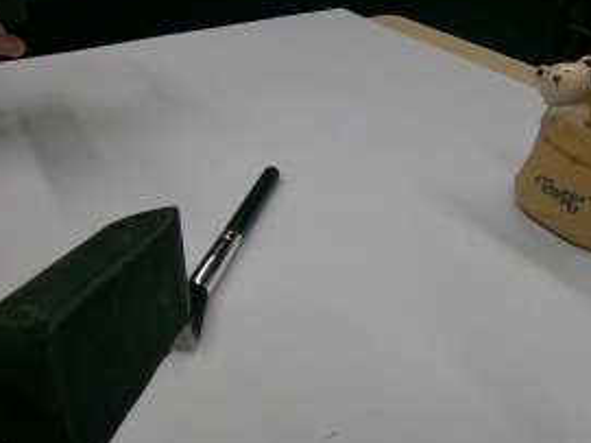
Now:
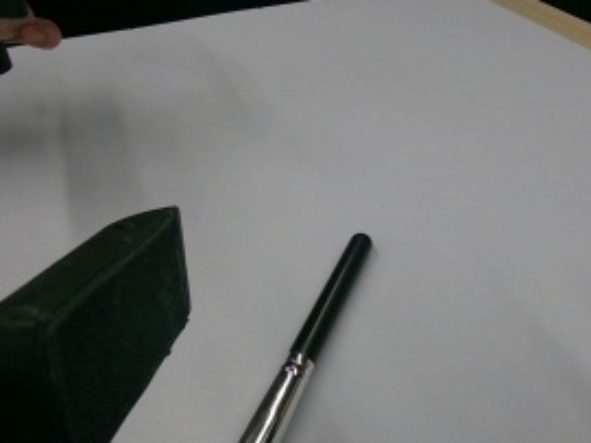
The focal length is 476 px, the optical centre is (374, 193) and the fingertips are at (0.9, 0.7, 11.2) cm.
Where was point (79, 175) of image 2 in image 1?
[46, 155]
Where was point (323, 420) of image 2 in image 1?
[251, 275]
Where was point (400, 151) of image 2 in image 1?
[300, 123]
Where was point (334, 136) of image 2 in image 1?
[250, 116]
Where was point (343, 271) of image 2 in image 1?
[259, 188]
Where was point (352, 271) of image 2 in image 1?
[265, 188]
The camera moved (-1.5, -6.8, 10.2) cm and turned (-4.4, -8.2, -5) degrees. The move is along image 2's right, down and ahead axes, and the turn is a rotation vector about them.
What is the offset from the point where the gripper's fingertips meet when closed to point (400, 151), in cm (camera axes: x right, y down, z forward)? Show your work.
Same point in image 1: (300, 123)
Lens distortion: small
With the camera's turn undone = (300, 123) rotated by (4.4, 8.2, 5) degrees = (376, 83)
Disparity in y = 83 - 151 = -68 px
Pixels from centre = 83 - 193 = -110 px
Depth = (focal length * move down - pixels from centre * move ahead) / disparity = (476 * (-6.8) - (-110) * 10.2) / (-68) = (-3236.8 - (-1122)) / (-68) = -2114.8 / (-68) = 31.1 cm
Right of the camera = (x - centre x) * depth / focal length = (400 - 374) * 31.1 / 476 = 1.7 cm
Down from the camera = (y - centre y) * depth / focal length = (151 - 193) * 31.1 / 476 = -2.7 cm
From the fingertips = (right, down, depth) - fingertips = (1.7, -2.7, 31.1) - (0.9, 0.7, 11.2) = (0.8, -3.4, 19.9) cm
If I closed now, would that point be between the fingertips? no
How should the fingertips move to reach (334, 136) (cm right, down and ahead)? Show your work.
Same point in image 1: (250, 116)
Lens distortion: small
With the camera's turn undone = (250, 116) rotated by (4.4, 8.2, 5) degrees = (328, 73)
Disparity in y = 73 - 136 = -63 px
Pixels from centre = 73 - 193 = -120 px
Depth = (focal length * move down - pixels from centre * move ahead) / disparity = (476 * (-6.8) - (-120) * 10.2) / (-63) = (-3236.8 - (-1224)) / (-63) = -2012.8 / (-63) = 31.9 cm
Right of the camera = (x - centre x) * depth / focal length = (334 - 374) * 31.9 / 476 = -2.7 cm
Down from the camera = (y - centre y) * depth / focal length = (136 - 193) * 31.9 / 476 = -3.8 cm
From the fingertips = (right, down, depth) - fingertips = (-2.7, -3.8, 31.9) - (0.9, 0.7, 11.2) = (-3.6, -4.5, 20.7) cm
If I closed now, would that point be between the fingertips? no
